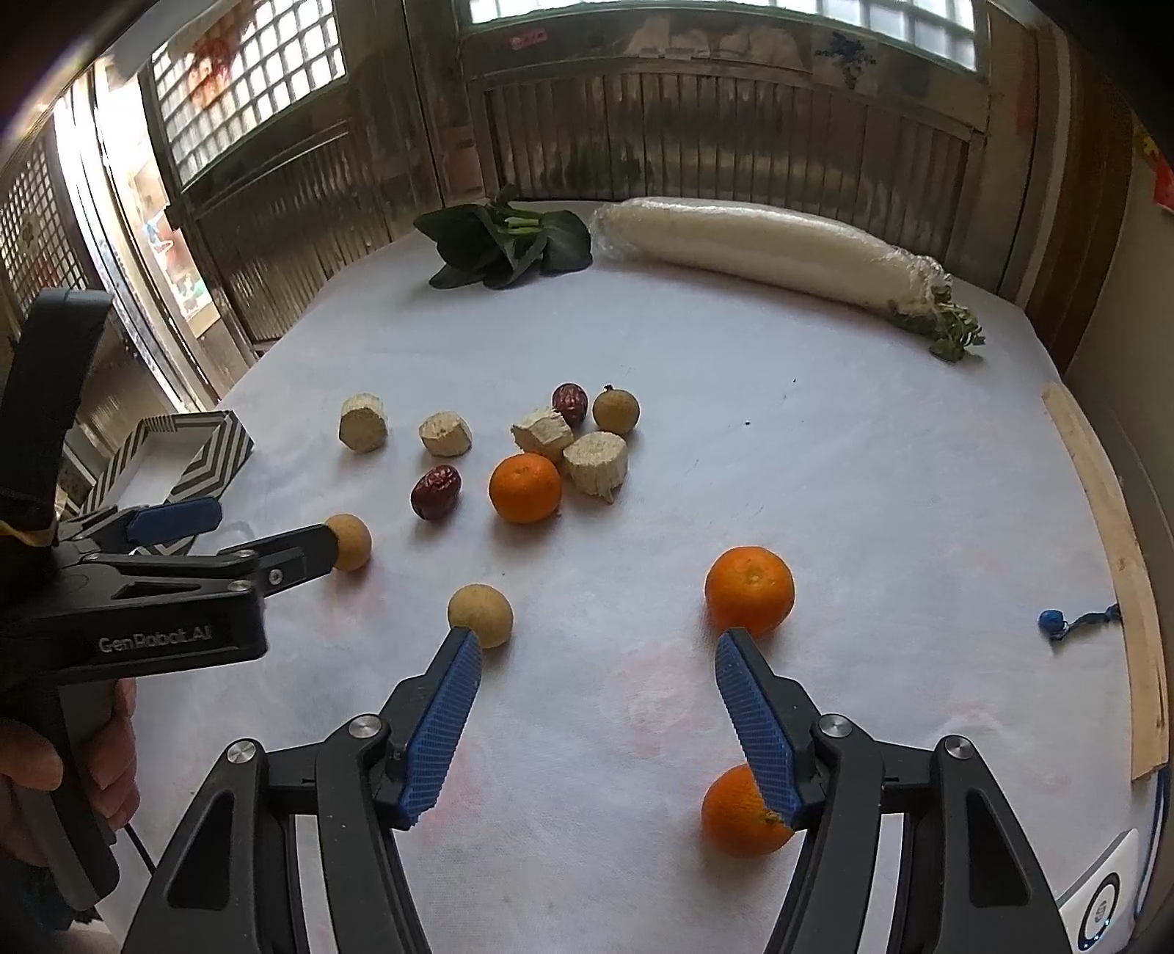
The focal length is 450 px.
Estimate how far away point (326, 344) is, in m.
0.347
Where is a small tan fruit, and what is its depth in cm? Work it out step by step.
Location: (480, 615)
Endpoints: (454, 593), (511, 634)
Size in the image = √((511 - 454)² + (634 - 593)²) = 70 px
True size ≈ 2.6 cm
Distance from the camera = focal length × true size / size in the image = 450 × 2.6 / 70 = 16.7 cm
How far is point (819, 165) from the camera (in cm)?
35.5
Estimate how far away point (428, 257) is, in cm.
43.8
